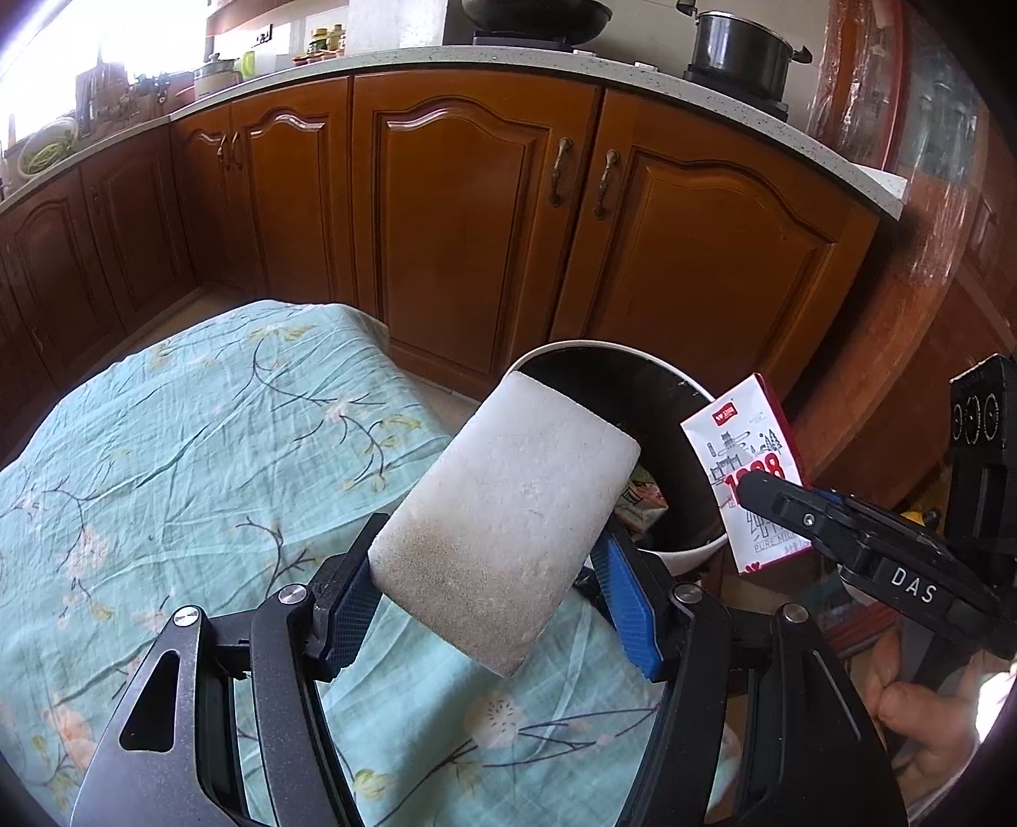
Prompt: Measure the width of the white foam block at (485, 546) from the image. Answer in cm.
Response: 4.7 centimeters

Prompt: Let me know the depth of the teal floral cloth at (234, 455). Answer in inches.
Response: 9.4 inches

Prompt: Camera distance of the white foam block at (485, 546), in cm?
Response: 9.3 centimeters

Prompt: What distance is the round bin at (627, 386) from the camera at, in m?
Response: 0.341 meters

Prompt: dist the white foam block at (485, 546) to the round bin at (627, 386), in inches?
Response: 11.2 inches

